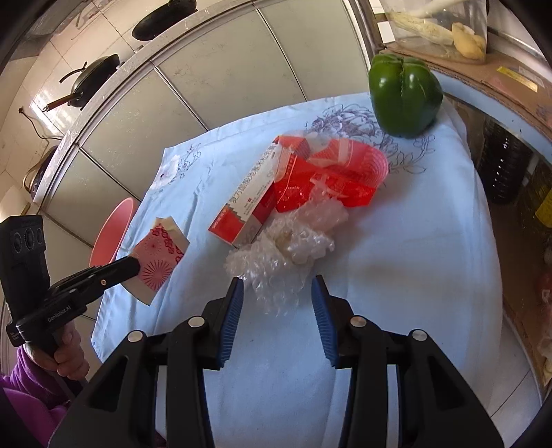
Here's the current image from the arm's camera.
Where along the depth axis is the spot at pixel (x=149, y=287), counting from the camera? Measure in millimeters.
The spot at pixel (x=149, y=287) sits about 174 millimeters away.
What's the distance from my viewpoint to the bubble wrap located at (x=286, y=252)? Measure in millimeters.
Around 137 millimeters.
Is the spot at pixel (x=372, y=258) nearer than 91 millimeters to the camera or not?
Nope.
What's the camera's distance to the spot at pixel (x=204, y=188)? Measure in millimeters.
284 millimeters, roughly.
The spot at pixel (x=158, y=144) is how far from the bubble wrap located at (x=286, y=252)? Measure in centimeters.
Approximately 73.1 centimeters.
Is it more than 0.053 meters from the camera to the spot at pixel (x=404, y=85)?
Yep.
